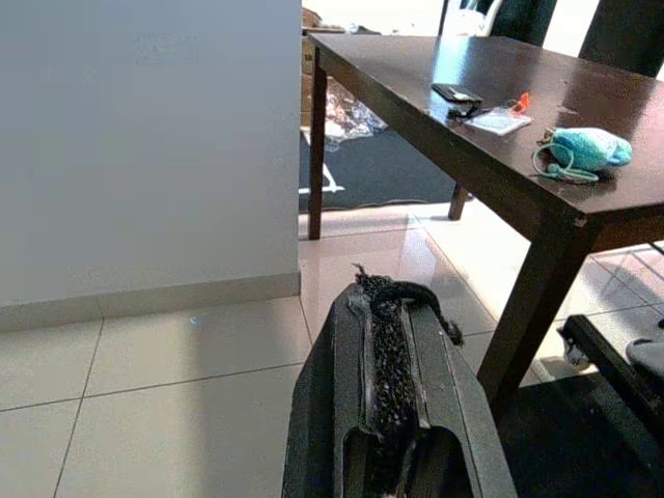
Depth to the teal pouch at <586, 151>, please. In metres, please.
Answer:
0.463 m
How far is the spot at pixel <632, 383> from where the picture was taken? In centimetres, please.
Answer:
87.4 cm
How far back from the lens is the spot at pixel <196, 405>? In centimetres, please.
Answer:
89.8 cm
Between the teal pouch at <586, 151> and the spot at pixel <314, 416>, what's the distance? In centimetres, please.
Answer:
50.5 cm
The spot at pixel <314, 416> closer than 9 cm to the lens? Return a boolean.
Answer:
true
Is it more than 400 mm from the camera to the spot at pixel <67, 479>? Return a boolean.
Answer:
true
